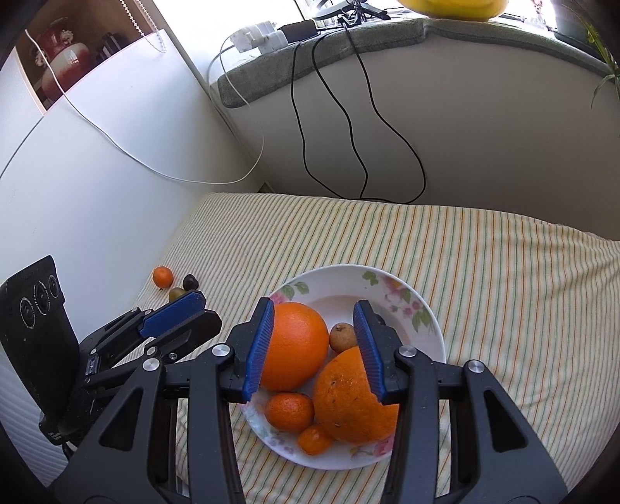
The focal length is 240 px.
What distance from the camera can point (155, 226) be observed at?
407mm

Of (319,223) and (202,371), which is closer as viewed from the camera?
(202,371)

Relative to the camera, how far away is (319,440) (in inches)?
4.82

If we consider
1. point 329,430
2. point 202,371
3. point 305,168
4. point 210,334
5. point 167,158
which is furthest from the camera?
point 305,168

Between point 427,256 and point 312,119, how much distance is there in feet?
1.031

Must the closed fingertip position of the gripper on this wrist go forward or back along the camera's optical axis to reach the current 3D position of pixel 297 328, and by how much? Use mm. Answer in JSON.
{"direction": "forward", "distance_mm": 34}

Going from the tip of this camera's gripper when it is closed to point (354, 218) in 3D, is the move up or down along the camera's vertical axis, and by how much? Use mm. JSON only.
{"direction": "up", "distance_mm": 66}

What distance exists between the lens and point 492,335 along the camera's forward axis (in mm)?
142

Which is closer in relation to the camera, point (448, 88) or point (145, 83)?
point (448, 88)

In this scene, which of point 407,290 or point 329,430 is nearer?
point 329,430

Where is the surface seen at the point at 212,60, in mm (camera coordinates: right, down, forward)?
(-205, -394, 367)

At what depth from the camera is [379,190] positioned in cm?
45.9

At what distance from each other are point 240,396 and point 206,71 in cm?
54.9

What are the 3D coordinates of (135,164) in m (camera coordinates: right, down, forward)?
(-0.329, -0.149, 0.343)

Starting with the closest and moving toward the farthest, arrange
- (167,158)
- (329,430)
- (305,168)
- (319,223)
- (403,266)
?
(329,430), (403,266), (319,223), (167,158), (305,168)

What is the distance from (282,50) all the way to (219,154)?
287 millimetres

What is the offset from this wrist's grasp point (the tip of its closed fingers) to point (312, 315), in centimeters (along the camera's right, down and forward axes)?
(0.2, 1.9, 4.5)

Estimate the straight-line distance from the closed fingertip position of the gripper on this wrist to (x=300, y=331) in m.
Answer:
0.043

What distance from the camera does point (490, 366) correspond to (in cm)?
12.7

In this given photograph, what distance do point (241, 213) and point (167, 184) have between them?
193 mm

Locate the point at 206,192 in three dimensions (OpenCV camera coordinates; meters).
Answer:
(-0.230, -0.113, 0.494)

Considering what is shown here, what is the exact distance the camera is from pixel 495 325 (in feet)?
0.477

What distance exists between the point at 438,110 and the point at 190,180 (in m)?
0.487

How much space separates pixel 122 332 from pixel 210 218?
0.320m

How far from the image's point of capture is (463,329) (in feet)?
0.520

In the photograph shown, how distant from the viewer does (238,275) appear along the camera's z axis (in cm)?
30.3

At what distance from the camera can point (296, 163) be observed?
1.642ft
